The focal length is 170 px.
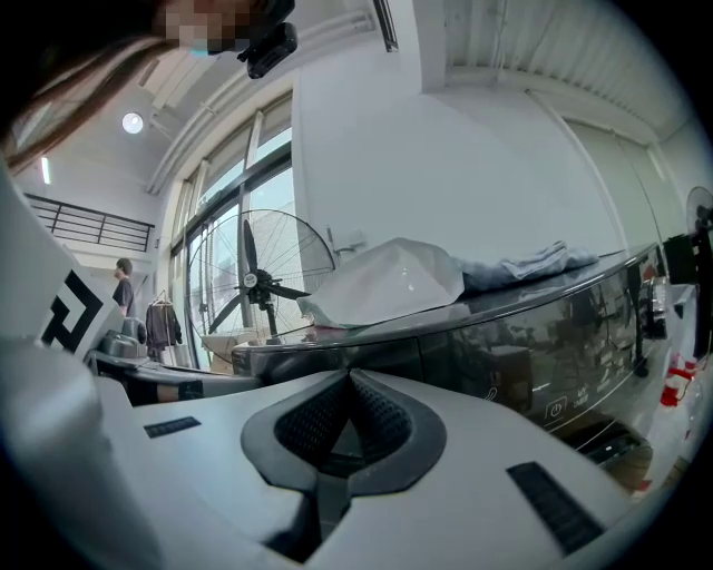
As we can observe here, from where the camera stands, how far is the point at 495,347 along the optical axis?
82 millimetres

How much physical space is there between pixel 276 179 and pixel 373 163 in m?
1.22

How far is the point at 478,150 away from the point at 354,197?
2.647 feet

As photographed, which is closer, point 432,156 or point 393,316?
point 393,316

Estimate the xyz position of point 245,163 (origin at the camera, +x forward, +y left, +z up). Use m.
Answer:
(1.597, 1.361, 1.561)

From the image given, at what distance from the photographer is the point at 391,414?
68mm

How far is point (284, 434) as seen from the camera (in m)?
0.05

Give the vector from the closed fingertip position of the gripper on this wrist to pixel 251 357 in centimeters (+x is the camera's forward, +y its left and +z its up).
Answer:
(2.8, 8.9, -1.1)

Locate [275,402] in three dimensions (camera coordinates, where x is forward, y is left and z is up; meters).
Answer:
(0.063, 0.035, -0.051)

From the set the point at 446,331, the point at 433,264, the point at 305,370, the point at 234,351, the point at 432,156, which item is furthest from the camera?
the point at 432,156

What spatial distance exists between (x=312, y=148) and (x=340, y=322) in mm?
1397

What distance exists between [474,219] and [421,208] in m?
0.27

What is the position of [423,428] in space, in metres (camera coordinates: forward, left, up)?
(0.048, -0.025, -0.051)

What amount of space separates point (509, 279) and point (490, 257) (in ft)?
2.38

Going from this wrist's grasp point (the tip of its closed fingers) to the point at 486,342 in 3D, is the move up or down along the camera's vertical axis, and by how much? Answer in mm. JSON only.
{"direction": "up", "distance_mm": 20}

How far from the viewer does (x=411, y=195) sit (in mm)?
802

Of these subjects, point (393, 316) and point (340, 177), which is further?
point (340, 177)

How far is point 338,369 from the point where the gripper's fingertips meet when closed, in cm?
0.6

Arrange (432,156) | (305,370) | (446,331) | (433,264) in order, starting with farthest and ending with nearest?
1. (432,156)
2. (433,264)
3. (305,370)
4. (446,331)

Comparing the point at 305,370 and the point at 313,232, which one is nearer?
the point at 305,370

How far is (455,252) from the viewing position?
0.73m

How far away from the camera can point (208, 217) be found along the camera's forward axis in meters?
1.80

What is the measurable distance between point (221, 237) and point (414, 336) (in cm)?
237.2

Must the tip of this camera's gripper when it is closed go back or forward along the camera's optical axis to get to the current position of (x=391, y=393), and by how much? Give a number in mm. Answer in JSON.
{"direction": "back", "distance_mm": 33}

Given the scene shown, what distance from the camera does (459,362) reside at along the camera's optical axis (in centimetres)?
9.0

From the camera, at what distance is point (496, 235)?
66.7 centimetres

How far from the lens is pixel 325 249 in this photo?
0.78 m
